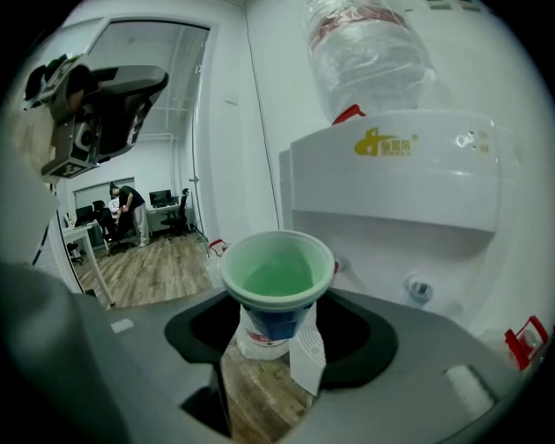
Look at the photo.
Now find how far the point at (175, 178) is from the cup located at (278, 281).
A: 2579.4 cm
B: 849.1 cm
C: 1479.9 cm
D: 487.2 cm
D: 487.2 cm
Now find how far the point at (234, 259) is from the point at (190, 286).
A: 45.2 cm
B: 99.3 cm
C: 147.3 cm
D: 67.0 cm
C: 147.3 cm
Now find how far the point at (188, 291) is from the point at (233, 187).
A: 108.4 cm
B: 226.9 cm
A: 108.4 cm
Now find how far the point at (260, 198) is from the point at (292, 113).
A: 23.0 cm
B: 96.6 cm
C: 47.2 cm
C: 47.2 cm
